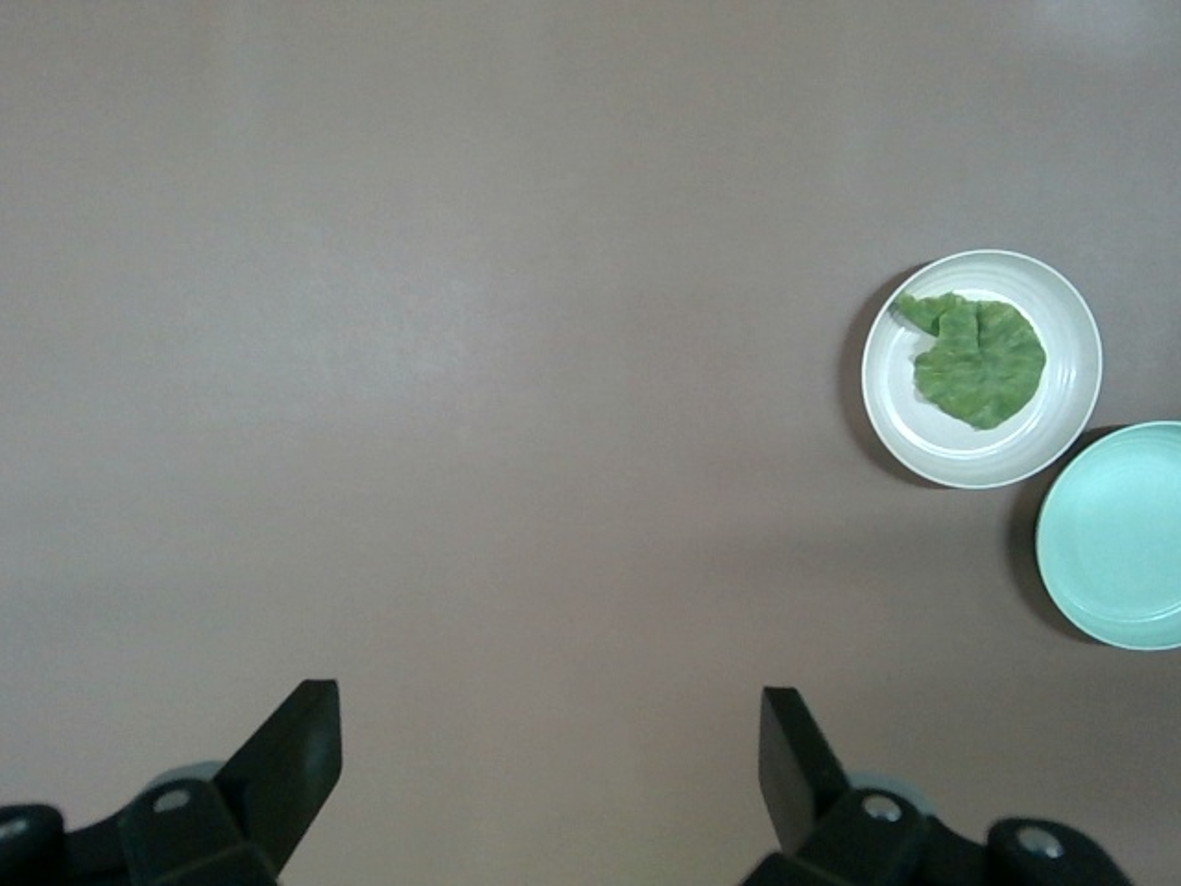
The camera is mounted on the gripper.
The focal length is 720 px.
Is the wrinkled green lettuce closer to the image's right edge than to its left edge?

yes

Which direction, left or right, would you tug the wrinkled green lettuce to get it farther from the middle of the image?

right

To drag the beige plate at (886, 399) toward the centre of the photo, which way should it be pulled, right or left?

left

